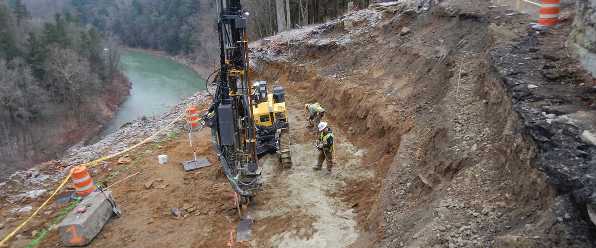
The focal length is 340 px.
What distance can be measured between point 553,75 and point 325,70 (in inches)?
450

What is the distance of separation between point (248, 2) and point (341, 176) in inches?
1236

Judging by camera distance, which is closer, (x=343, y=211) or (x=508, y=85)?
(x=508, y=85)

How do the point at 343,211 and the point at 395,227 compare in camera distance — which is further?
the point at 343,211

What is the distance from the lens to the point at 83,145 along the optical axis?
2720cm

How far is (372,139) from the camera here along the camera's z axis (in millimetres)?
10500

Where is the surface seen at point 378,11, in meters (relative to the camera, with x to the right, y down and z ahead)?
(4.22, -5.91, 18.08)

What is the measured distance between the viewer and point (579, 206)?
3559 mm

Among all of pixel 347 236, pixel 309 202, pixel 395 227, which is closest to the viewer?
pixel 395 227

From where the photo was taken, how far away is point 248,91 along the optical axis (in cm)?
724

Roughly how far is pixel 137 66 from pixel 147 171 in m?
49.0

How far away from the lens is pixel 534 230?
3.78 m

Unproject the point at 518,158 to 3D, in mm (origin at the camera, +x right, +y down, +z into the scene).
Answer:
(3129, 496, 4887)

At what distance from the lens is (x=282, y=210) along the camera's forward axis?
789 centimetres

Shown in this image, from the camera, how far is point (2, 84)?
1089 inches

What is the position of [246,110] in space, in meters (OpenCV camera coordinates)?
(-1.12, -0.29, 7.38)

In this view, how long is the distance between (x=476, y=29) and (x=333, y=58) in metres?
7.93

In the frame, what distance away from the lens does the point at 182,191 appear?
8.97 meters

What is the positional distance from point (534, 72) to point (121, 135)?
12878 millimetres

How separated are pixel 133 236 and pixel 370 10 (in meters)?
16.2

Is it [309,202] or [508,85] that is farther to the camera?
[309,202]

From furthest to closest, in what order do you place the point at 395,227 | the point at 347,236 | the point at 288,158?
the point at 288,158 → the point at 347,236 → the point at 395,227

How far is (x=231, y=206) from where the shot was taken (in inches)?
323
